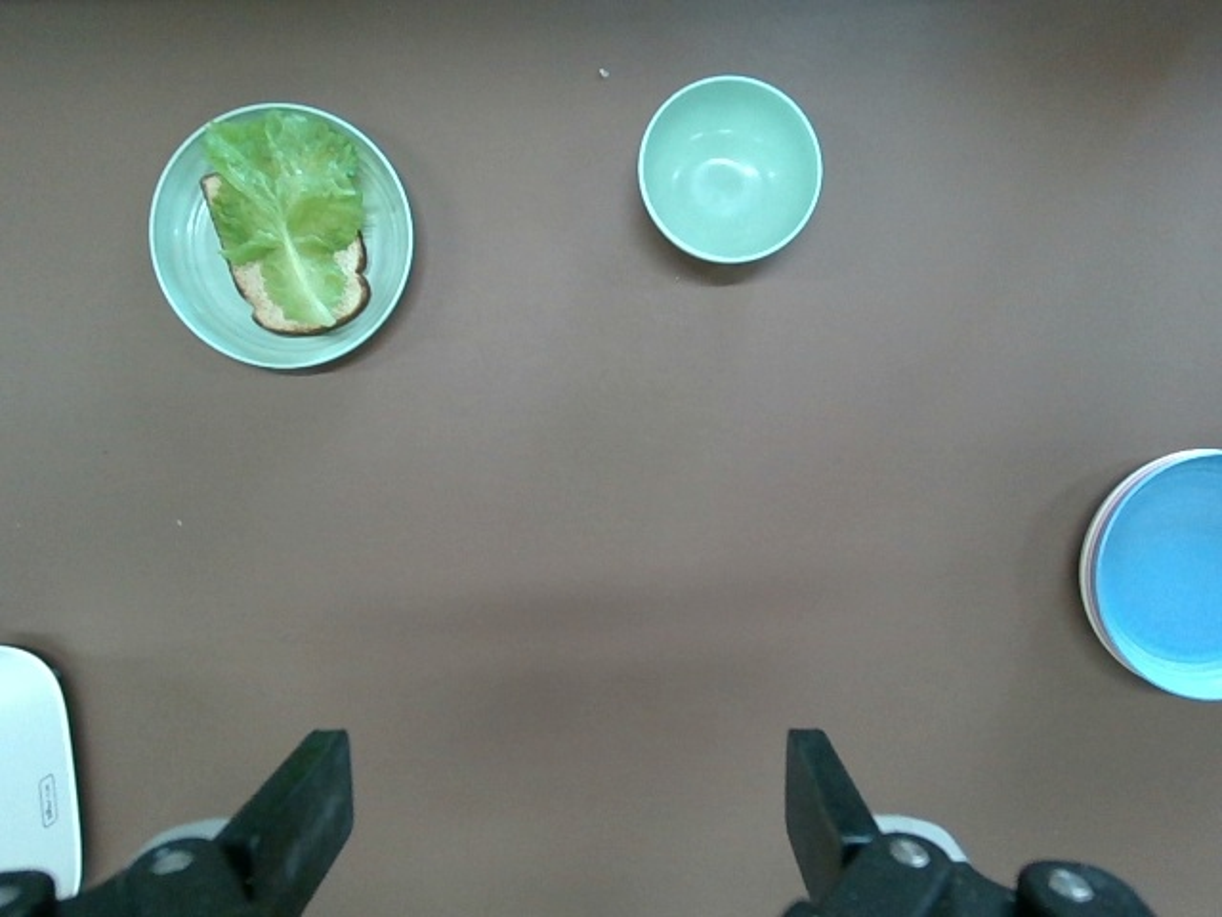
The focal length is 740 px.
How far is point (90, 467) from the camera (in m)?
0.595
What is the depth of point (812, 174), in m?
0.542
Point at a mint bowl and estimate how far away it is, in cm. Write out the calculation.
Pixel: (730, 167)
Edge pixels: (730, 77), (730, 264)
Apparent size = 264 - 77 = 187 px
Real size ≈ 13.6 cm
Distance from the camera = focal length × real size / apparent size = 740 × 13.6 / 187 = 53.8 cm
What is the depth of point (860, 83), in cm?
58.4
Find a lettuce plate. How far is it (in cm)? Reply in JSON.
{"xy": [281, 234], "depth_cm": 56.0}
